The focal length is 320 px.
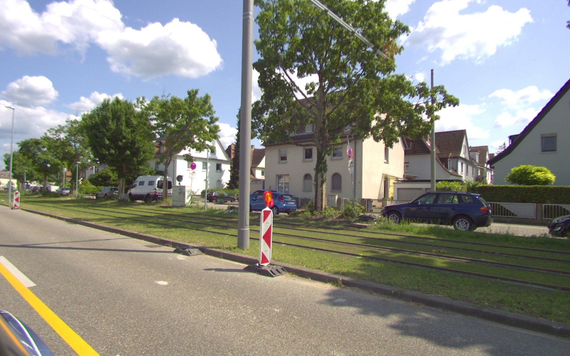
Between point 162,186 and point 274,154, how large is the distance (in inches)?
488

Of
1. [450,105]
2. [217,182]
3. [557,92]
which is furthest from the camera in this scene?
[217,182]

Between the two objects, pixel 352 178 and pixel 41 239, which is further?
pixel 352 178

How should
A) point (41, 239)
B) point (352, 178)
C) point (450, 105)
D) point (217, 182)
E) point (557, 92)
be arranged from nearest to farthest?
point (41, 239), point (450, 105), point (557, 92), point (352, 178), point (217, 182)

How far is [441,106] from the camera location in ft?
45.7

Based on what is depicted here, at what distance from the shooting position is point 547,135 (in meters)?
22.2

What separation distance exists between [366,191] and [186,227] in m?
19.5

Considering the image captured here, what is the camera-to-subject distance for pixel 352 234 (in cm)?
1155

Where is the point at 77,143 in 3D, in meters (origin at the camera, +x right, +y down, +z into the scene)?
(-30.57, -4.98, 46.00)

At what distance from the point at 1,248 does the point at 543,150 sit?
2907 centimetres

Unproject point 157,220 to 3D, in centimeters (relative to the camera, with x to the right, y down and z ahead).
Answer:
(-629, 204, 1538)

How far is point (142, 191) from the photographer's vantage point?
101ft

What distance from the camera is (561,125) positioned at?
21.6 meters

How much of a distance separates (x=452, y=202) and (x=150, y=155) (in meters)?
30.9

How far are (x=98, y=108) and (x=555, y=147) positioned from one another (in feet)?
141

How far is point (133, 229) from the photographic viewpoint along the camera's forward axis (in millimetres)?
11288

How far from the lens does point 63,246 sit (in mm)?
8035

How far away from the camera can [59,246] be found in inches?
310

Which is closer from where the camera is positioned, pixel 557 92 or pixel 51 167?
pixel 557 92

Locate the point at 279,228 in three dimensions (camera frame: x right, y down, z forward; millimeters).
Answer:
(-239, 1995, 12778)

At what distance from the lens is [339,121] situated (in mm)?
16555

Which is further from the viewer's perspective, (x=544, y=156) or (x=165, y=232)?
(x=544, y=156)

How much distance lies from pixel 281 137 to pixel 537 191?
1468cm
